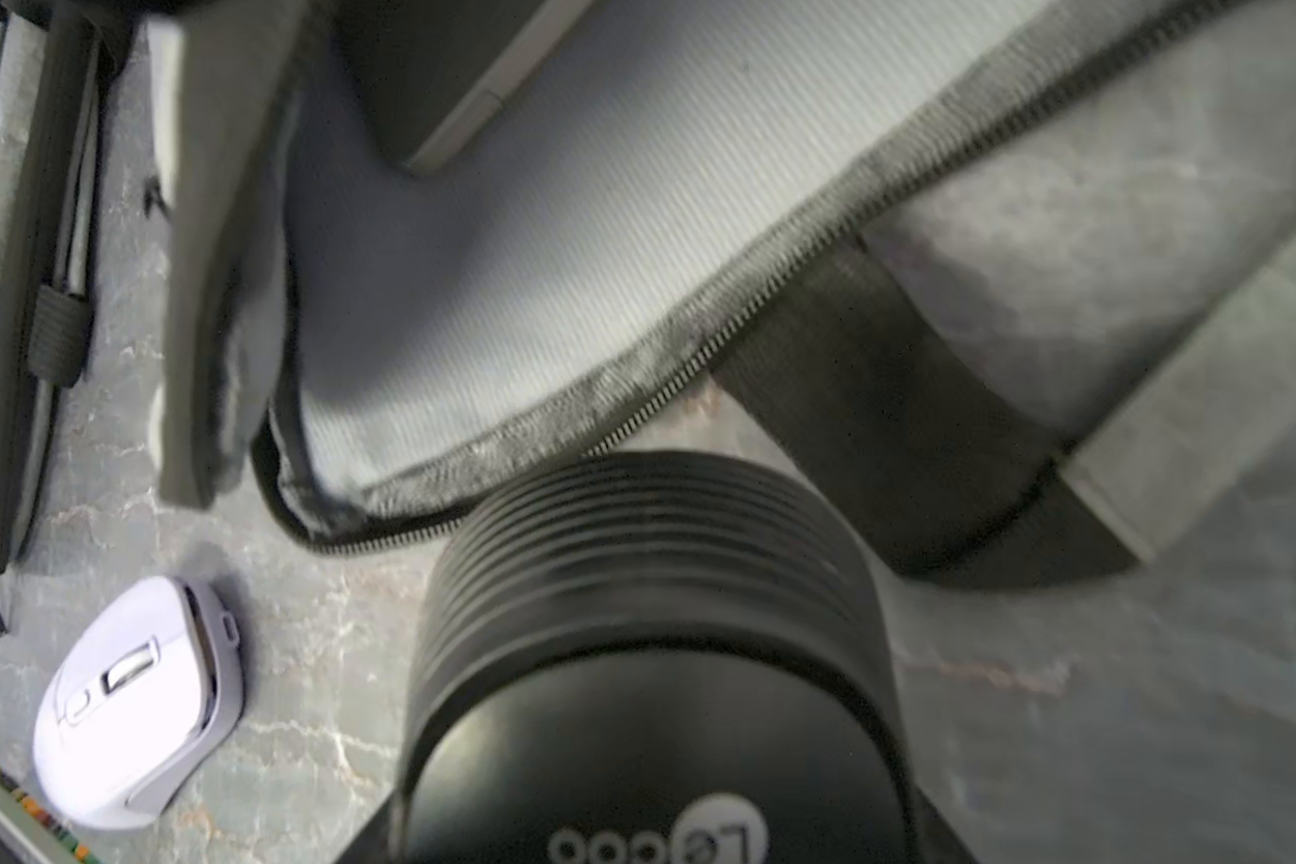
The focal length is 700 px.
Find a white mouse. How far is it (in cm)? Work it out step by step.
Pixel: (136, 706)
Edges: (73, 647), (205, 761)
Size in pixels = sqrt((205 - 73)^2 + (761 - 647)^2) = 174 px
Physical size ≈ 5.7 cm
Depth = focal length * physical size / size in pixels = 700 * 5.7 / 174 = 22.9 cm
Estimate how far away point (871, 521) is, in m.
0.127
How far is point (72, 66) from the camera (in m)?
0.296
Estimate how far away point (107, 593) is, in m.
0.293
